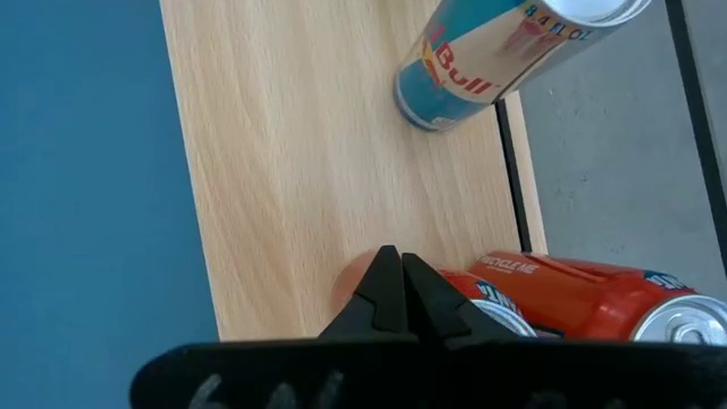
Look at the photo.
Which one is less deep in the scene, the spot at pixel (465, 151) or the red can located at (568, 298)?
red can located at (568, 298)
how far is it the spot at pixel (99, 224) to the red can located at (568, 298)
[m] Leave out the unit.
0.275
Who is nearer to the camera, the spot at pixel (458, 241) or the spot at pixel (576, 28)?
spot at pixel (576, 28)
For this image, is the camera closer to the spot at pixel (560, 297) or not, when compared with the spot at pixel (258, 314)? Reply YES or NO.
YES.
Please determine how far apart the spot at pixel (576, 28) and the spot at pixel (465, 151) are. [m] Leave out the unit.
0.125
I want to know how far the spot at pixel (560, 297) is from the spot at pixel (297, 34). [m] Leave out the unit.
0.199
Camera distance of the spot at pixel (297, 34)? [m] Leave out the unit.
0.221
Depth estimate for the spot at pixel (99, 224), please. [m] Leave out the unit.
0.240
